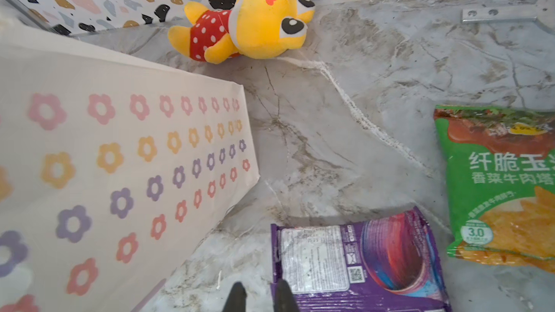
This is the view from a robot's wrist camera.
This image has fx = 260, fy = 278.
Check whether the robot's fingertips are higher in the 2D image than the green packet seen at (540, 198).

no

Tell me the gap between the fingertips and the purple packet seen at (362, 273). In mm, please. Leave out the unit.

164

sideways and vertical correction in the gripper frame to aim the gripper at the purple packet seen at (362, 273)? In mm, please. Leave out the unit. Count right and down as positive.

90, 103

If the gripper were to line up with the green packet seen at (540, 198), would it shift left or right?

right

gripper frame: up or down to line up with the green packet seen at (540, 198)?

down

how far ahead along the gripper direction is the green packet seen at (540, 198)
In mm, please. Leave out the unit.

100

